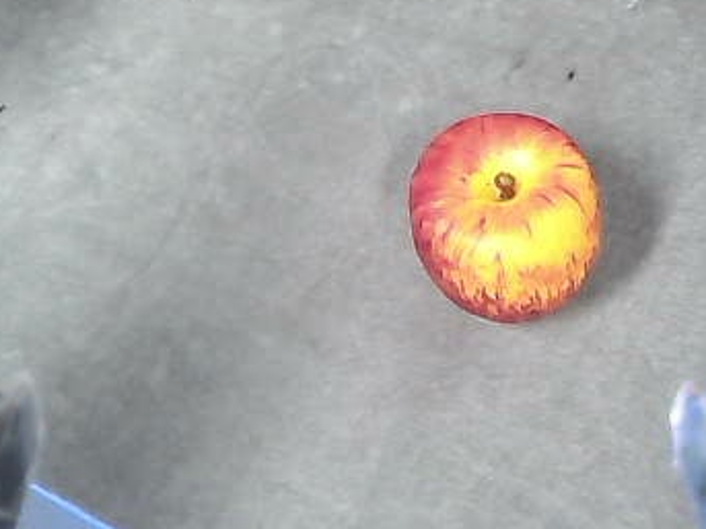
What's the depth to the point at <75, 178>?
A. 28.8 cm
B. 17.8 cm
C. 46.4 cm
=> C.
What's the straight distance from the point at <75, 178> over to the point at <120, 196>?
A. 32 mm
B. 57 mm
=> A.
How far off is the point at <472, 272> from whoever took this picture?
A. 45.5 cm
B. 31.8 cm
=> B.
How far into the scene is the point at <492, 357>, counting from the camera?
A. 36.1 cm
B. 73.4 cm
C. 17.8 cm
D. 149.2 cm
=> A.
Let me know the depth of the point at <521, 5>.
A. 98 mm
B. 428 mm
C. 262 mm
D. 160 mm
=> B.
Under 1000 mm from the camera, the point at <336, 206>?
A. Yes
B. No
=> A.
